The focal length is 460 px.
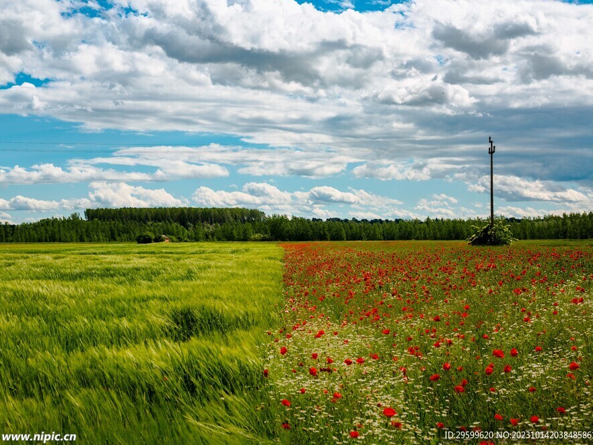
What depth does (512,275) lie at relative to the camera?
13557mm

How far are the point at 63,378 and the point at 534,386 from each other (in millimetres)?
5375

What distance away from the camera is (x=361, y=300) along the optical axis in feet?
34.6

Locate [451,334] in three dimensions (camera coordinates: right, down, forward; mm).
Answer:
(2487, 1803, 7481)

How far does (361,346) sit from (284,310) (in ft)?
10.1

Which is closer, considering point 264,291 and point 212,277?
point 264,291

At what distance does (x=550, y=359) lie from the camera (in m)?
5.73

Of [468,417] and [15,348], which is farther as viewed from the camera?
[15,348]

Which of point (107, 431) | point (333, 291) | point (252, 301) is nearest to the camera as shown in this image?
point (107, 431)

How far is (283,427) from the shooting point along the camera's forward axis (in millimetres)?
4168

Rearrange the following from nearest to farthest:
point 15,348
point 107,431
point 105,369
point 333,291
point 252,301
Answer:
point 107,431, point 105,369, point 15,348, point 252,301, point 333,291

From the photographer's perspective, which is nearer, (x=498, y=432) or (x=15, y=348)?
(x=498, y=432)

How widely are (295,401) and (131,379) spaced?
6.52 ft

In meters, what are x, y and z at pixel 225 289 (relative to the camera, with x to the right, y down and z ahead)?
(-1.79, 1.68, 11.43)

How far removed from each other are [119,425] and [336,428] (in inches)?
81.3

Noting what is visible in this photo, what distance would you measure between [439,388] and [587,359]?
2.16m

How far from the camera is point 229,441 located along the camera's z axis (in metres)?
3.99

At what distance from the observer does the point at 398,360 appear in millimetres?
5913

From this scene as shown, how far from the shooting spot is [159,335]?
7.39 m

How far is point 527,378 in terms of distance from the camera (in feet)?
17.2

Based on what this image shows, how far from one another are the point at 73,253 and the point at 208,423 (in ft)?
126

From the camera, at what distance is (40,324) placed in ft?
25.9

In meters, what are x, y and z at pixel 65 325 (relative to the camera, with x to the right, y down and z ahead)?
(-3.92, 1.75, 7.63)
